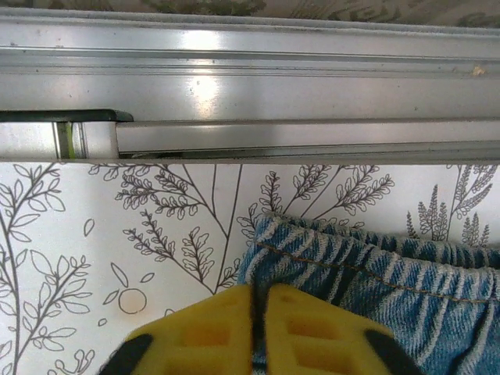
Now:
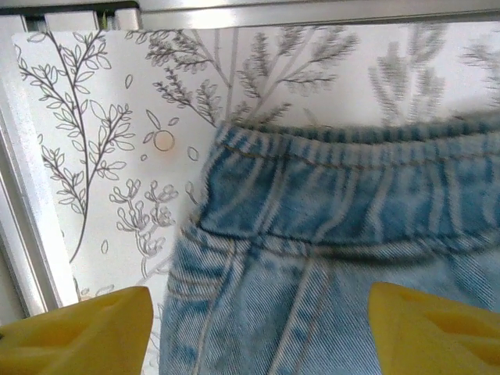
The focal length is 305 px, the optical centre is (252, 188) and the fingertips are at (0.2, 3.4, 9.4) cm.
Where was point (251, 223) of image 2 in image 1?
out of view
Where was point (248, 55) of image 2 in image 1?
[254, 199]
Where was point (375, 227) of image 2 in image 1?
out of view
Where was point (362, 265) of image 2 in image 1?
out of view
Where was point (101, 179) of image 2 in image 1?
[38, 350]
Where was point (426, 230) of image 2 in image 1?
out of view
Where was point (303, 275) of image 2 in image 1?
out of view
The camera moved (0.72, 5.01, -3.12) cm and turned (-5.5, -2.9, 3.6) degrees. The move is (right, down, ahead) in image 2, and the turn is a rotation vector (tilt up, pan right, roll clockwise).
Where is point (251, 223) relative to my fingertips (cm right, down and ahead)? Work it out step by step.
In image 1: out of view, so can't triangulate
Estimated depth ~ 13.0 cm
Right of the camera = (x - centre x) * depth / focal length = (251 - 252) * 13.0 / 305 = 0.0 cm
Down from the camera = (y - centre y) * depth / focal length = (223 - 188) * 13.0 / 305 = 1.5 cm
Offset = (right, down, depth) - fingertips = (0.0, 1.5, 13.0) - (0.2, 3.4, 9.4) = (-0.2, -1.9, 3.6) cm
Between the fingers? no
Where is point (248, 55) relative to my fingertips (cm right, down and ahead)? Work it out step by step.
In image 1: (254, 199)
Lens distortion: small
With the camera's turn undone = (254, 199) rotated by (5.5, 2.9, -3.6) degrees = (269, 169)
Disparity in y = 169 - 55 = 114 px
Pixels from centre = 169 - 188 = -19 px
Depth = (focal length * move down - pixels from centre * move ahead) / disparity = (305 * 5.01 - (-19) * (-3.12)) / 114 = (1528.05 - 59.28) / 114 = 1468.77 / 114 = 12.9 cm
Right of the camera = (x - centre x) * depth / focal length = (248 - 252) * 12.9 / 305 = -0.2 cm
Down from the camera = (y - centre y) * depth / focal length = (55 - 188) * 12.9 / 305 = -5.6 cm
Offset = (right, down, depth) - fingertips = (-0.2, -5.6, 12.9) - (0.2, 3.4, 9.4) = (-0.4, -9.0, 3.5) cm
Between the fingers? no
